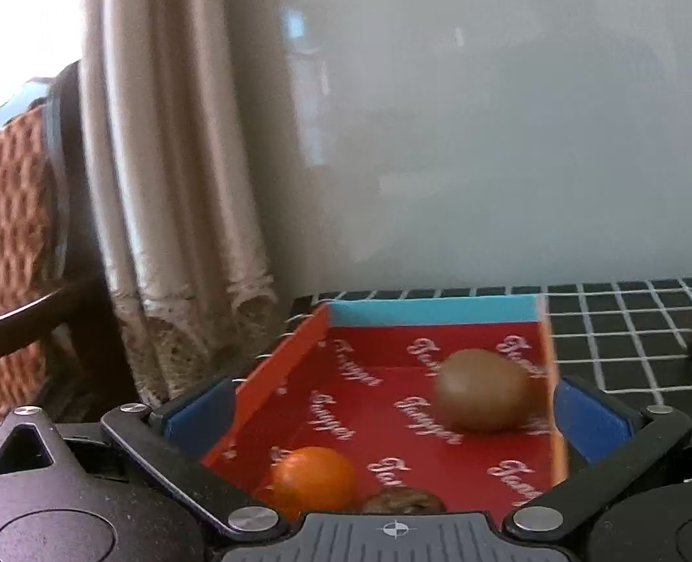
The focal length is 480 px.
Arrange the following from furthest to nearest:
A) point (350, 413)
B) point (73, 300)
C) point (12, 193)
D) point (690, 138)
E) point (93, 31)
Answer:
point (12, 193) > point (73, 300) > point (93, 31) > point (690, 138) > point (350, 413)

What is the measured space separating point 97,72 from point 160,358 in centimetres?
35.9

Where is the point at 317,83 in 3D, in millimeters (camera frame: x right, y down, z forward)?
(-39, -242, 564)

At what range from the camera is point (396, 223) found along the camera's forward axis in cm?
57.7

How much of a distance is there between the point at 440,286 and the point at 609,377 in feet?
0.945

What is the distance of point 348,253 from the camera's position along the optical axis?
0.613 metres

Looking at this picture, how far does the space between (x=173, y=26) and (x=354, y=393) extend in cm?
49.4

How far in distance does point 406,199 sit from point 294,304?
0.626 ft

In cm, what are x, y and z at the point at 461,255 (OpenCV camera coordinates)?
(13.5, -3.0, 55.5)

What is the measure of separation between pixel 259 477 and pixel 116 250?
0.394 metres

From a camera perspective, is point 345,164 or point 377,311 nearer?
point 377,311

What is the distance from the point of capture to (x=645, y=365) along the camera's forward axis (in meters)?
0.306

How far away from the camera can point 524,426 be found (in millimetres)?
271

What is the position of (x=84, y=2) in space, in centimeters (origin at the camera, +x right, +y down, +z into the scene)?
(-34.2, -34.2, 47.6)

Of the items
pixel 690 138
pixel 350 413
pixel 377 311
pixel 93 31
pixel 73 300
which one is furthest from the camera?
pixel 73 300

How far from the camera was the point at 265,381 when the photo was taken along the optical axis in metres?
0.288

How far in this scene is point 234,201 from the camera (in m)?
0.585

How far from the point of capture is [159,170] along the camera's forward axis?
535mm

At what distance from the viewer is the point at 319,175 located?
23.58 inches

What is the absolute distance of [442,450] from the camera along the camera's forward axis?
26.8cm

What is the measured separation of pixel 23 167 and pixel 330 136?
0.496 metres

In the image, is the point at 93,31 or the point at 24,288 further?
the point at 24,288

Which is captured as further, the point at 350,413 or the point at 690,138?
the point at 690,138
